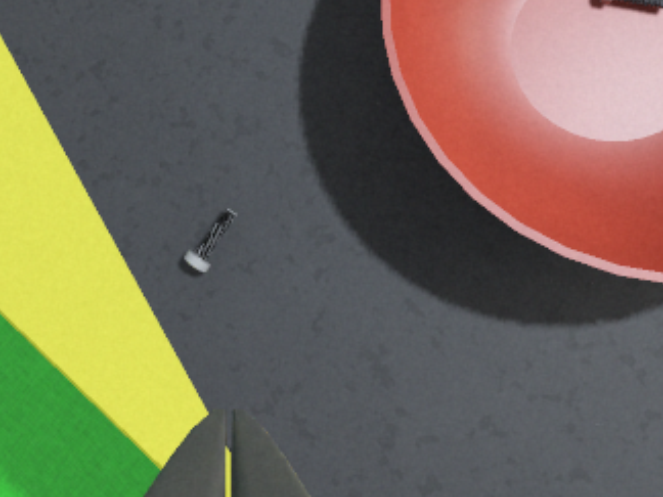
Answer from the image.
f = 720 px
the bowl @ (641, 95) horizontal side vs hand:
Right
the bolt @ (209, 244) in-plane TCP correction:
Left 0.4 inches; up 0.5 inches
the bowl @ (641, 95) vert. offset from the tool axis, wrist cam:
Up 3.0 inches
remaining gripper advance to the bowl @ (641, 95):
6.0 inches
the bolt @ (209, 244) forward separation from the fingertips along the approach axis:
6.5 inches
